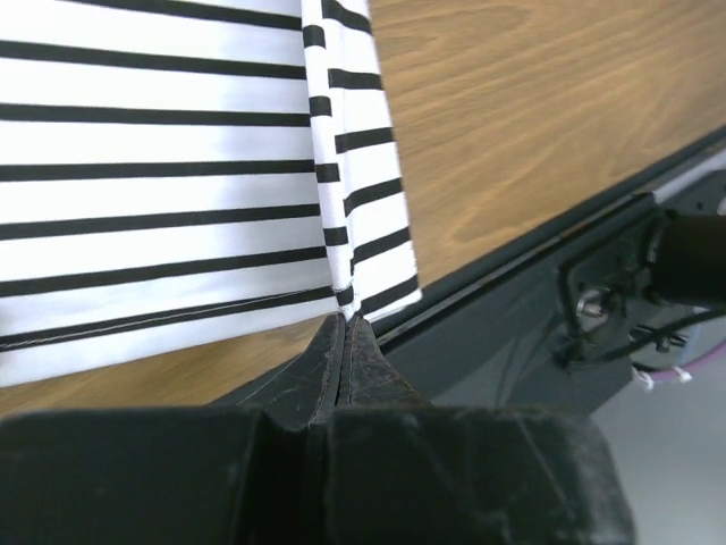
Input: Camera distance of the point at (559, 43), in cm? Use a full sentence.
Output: The point at (559, 43) lies at roughly 24.9 centimeters from the camera.
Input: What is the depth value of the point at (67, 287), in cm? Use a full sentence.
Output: Seen from the camera, the point at (67, 287) lies at a depth of 15.1 centimeters.
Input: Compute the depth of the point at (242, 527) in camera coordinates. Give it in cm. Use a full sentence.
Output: The point at (242, 527) appears at a camera distance of 3.5 centimeters.
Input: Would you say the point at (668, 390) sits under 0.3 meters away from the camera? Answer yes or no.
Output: No.
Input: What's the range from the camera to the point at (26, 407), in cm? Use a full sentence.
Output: The z-distance from the camera to the point at (26, 407) is 15.4 centimeters.
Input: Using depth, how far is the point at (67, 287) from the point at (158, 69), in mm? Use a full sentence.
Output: The straight-line distance between the point at (67, 287) and the point at (158, 69) is 82 millimeters.
